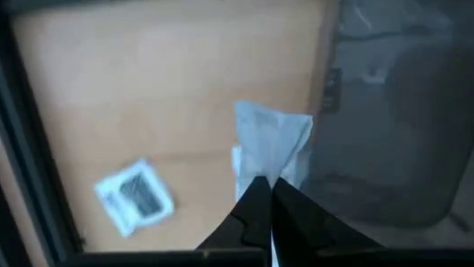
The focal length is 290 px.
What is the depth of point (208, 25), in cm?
19.6
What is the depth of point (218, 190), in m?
0.229
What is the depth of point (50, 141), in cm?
22.5
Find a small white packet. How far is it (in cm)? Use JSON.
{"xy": [135, 199], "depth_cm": 23.1}
